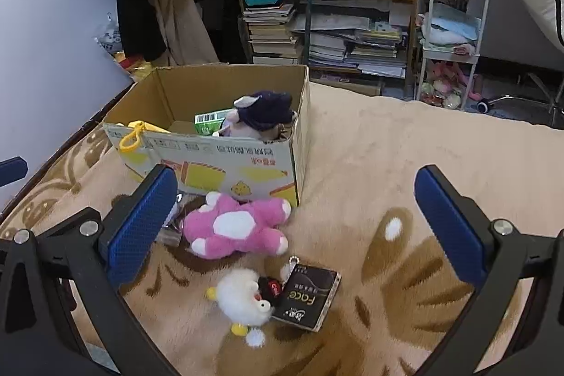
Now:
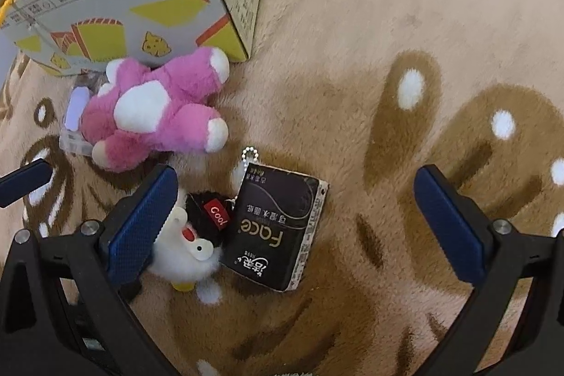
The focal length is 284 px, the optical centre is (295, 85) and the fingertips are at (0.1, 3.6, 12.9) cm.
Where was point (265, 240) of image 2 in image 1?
[304, 301]
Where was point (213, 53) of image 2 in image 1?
[283, 202]
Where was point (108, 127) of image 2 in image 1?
[208, 231]
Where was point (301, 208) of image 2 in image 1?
[327, 285]
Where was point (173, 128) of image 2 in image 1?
[258, 239]
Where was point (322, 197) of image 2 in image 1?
[337, 282]
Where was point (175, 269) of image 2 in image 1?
[244, 316]
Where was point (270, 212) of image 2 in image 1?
[308, 287]
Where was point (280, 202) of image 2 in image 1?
[314, 282]
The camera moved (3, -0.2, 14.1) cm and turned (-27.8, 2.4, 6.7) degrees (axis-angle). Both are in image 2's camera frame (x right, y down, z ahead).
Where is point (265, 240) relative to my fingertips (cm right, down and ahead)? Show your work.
In image 1: (304, 301)
Lens distortion: too large to triangulate
Depth by eye ≈ 13.0 cm
Right of the camera ≈ -1.6 cm
Down from the camera ≈ 7.9 cm
From the fingertips = (right, down, depth) - fingertips = (-1.6, 7.9, 13.0) - (0.1, 3.6, 12.9) = (-1.7, 4.3, 0.1) cm
Between the fingers? no
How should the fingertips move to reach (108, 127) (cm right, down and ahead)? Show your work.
In image 1: (208, 231)
Lens distortion: too large to triangulate
Depth by eye ≈ 15.2 cm
Right of the camera ≈ -12.0 cm
Down from the camera ≈ 2.7 cm
From the fingertips = (right, down, depth) - fingertips = (-12.0, 2.7, 15.2) - (0.1, 3.6, 12.9) = (-12.1, -0.9, 2.3) cm
Between the fingers? no
